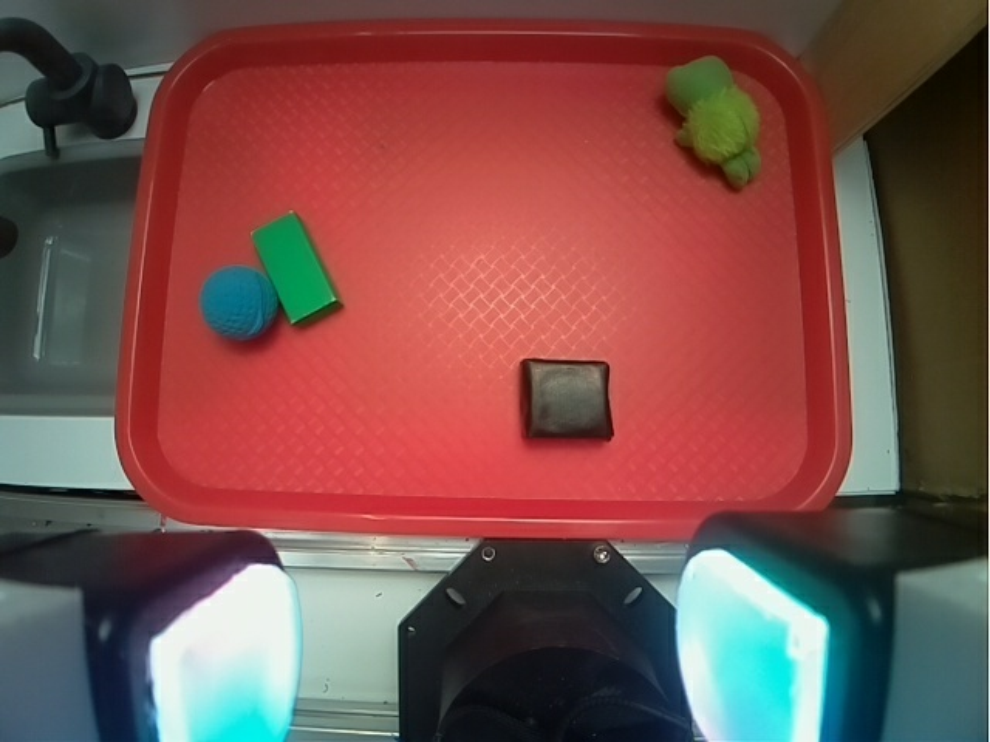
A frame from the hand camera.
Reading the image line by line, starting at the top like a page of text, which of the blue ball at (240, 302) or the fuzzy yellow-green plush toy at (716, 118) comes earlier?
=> The fuzzy yellow-green plush toy.
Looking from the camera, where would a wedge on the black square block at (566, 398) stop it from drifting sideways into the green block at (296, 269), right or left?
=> Left.
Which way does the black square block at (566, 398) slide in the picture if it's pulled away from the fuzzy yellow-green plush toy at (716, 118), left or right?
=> Left.
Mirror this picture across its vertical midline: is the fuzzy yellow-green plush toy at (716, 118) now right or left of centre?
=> Left.
